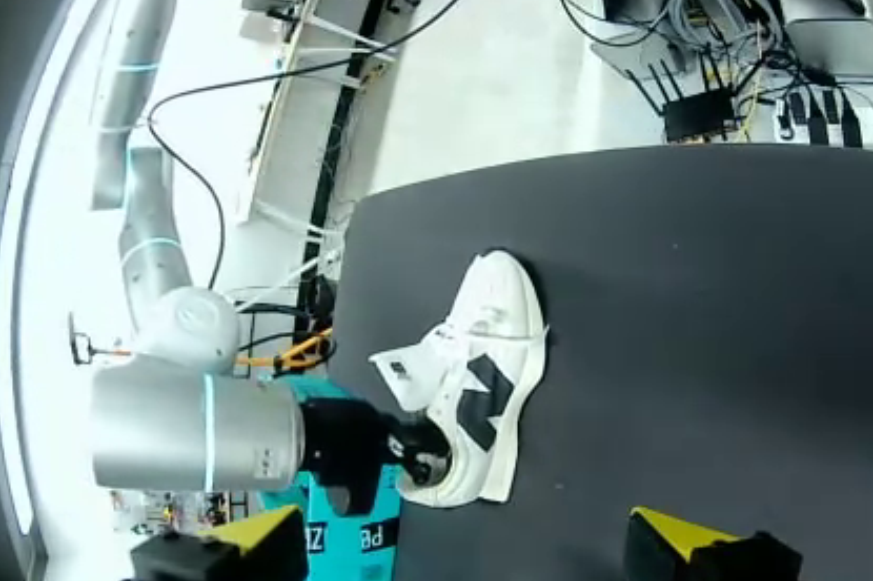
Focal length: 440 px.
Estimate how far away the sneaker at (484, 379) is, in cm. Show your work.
Physical span ≈ 15.4 cm
Edge pixels: (398, 400), (543, 366)
Span in pixels = √((543 − 398)² + (400 − 366)²) = 149 px
Depth = focal length × physical span / span in pixels = 440 × 15.4 / 149 = 45.5 cm
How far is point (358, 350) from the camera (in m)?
0.833
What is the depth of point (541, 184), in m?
0.476
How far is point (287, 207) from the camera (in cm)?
310.5
